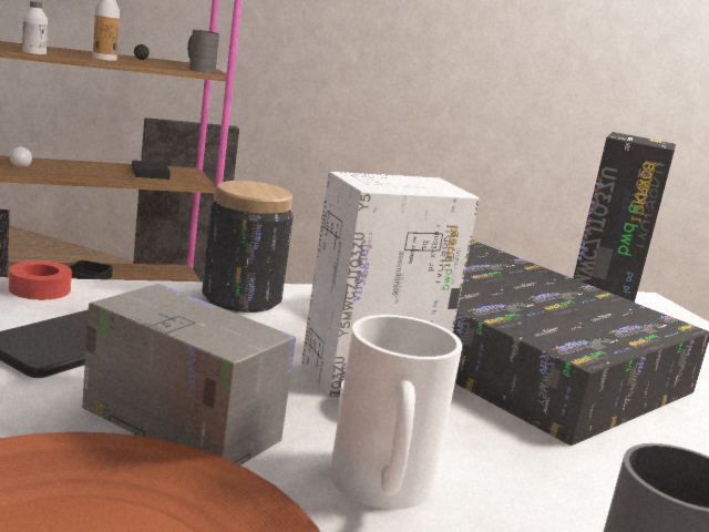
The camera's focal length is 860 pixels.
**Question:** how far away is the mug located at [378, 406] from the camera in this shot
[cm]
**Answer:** 52 centimeters

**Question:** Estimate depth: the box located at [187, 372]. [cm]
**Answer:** 54 centimeters

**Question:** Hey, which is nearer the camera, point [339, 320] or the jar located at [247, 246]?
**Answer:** point [339, 320]

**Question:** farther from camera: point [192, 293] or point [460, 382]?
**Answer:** point [192, 293]

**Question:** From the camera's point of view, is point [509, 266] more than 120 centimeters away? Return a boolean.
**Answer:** false

